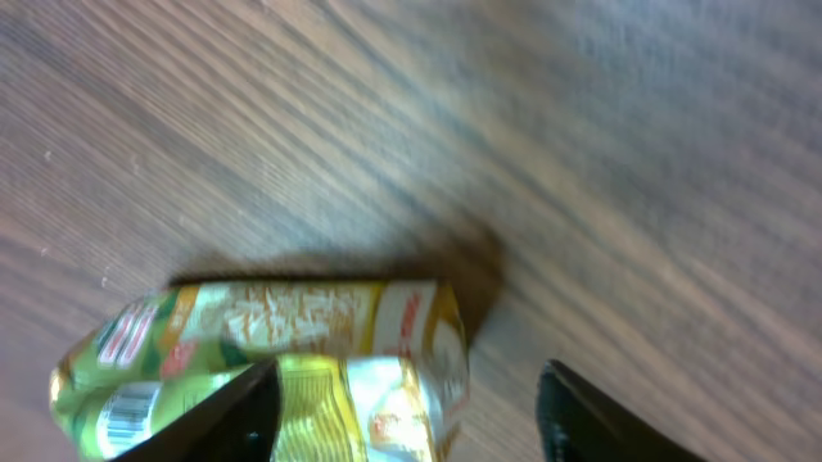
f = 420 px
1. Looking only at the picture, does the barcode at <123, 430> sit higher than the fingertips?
No.
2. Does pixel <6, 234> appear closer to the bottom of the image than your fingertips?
No.
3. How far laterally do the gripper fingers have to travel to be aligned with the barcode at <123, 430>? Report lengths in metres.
0.088 metres left or so.
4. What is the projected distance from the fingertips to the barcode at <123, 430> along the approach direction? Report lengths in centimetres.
The barcode at <123, 430>: 1.8 centimetres.
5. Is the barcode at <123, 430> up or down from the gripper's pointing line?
Move the gripper down.
